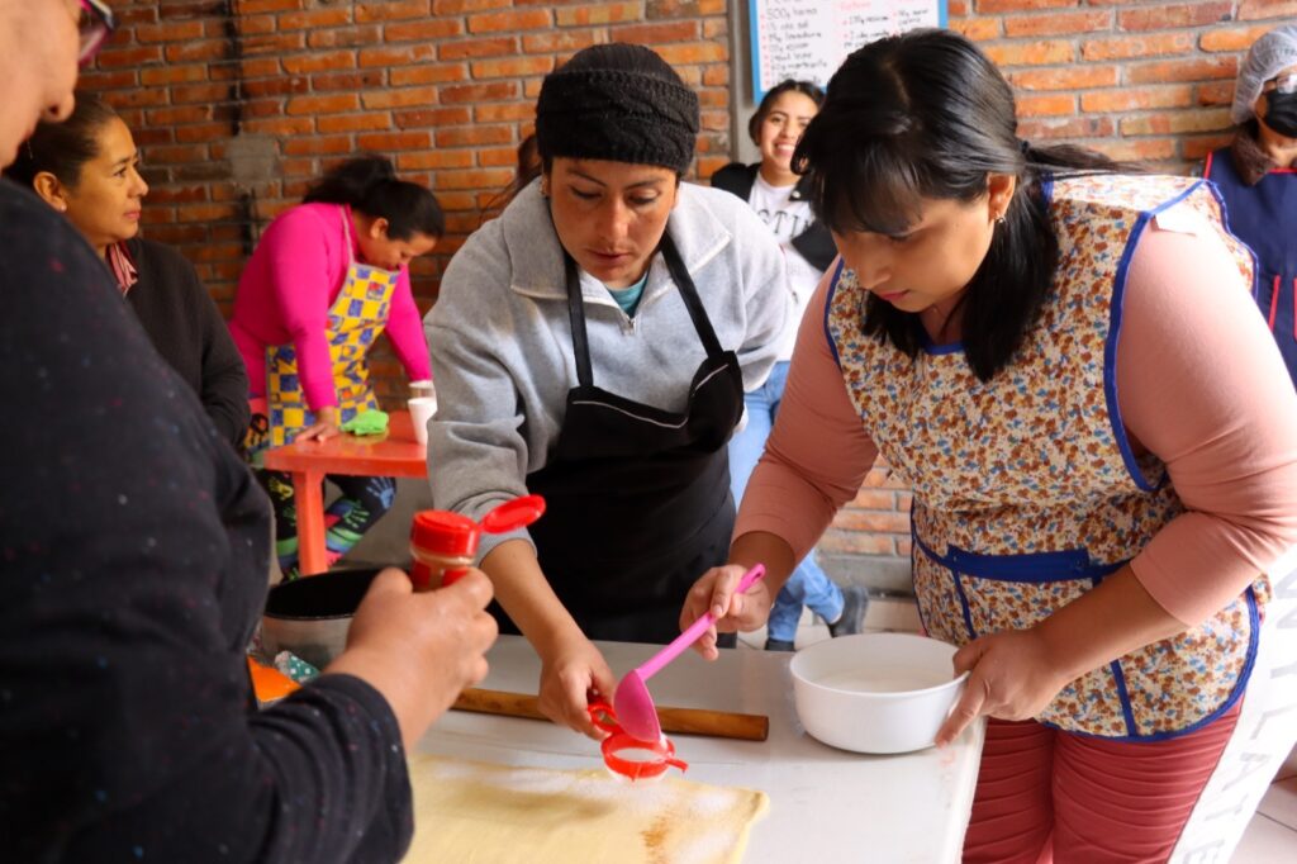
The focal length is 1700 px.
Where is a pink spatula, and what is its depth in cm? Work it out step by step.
Location: (635, 680)
Edge pixels: (622, 726), (756, 564)
Size in the image = sqrt((756 - 622)^2 + (726 - 564)^2) = 210 px
Real size: about 24.7 cm
Distance = focal length * real size / size in the image = 1700 * 24.7 / 210 = 200.0 cm
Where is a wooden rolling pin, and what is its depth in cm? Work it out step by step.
Location: (664, 716)
Edge pixels: (456, 701), (768, 730)
Size in the image = sqrt((768 - 456)^2 + (730 - 701)^2) = 313 px
Real size: about 38.3 cm
Distance = focal length * real size / size in the image = 1700 * 38.3 / 313 = 208.0 cm
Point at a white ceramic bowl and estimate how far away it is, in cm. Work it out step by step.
Location: (875, 691)
Edge pixels: (793, 693), (963, 688)
Size in the image = sqrt((963 - 793)^2 + (693 - 688)^2) = 170 px
Real size: about 20.1 cm
Distance = focal length * real size / size in the image = 1700 * 20.1 / 170 = 201.0 cm
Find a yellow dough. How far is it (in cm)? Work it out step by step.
Location: (574, 817)
Edge pixels: (416, 810), (755, 820)
Size in the image = sqrt((755 - 416)^2 + (820 - 810)^2) = 339 px
Real size: about 37.9 cm
Distance = focal length * real size / size in the image = 1700 * 37.9 / 339 = 190.1 cm
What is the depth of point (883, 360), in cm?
218.8
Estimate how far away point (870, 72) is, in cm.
196.2
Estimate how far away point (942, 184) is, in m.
1.943
